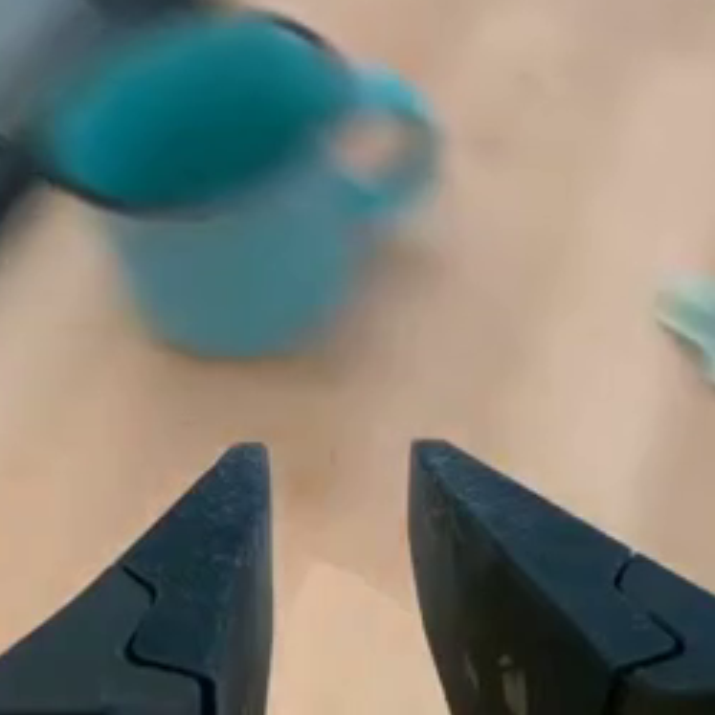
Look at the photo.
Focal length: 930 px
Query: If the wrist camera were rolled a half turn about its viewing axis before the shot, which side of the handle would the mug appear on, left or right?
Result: right
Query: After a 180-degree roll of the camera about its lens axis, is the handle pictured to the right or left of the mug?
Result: left
